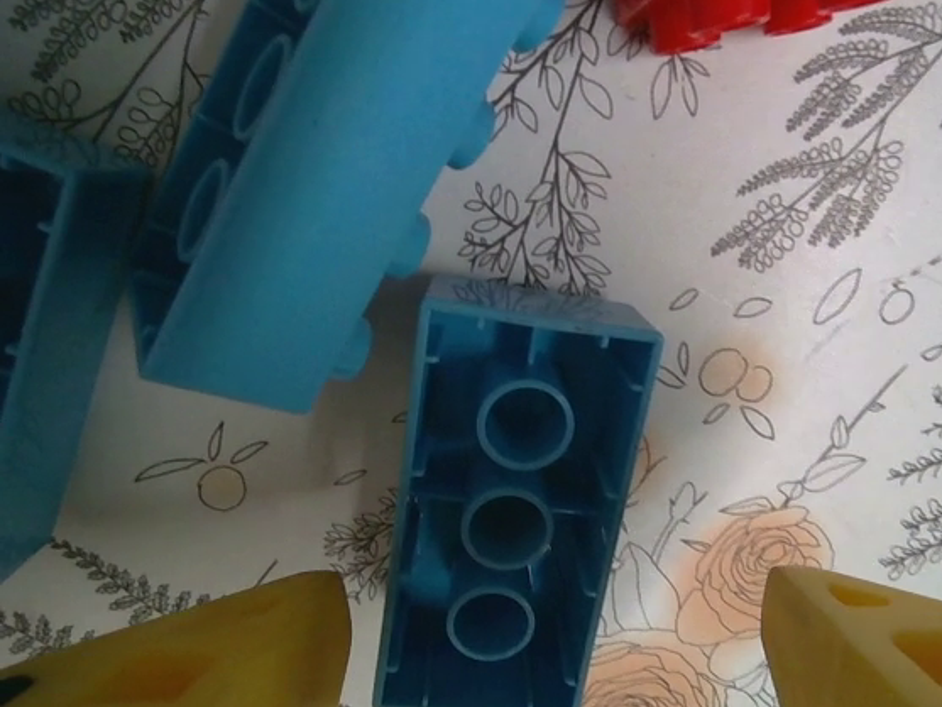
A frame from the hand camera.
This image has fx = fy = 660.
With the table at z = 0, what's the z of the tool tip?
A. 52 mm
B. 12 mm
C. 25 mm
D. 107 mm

C.

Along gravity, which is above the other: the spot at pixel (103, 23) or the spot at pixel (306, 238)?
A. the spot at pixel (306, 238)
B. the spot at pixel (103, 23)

A.

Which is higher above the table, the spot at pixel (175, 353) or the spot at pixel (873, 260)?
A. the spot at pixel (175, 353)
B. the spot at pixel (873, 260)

A.

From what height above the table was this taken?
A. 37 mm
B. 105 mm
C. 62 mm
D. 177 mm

B.

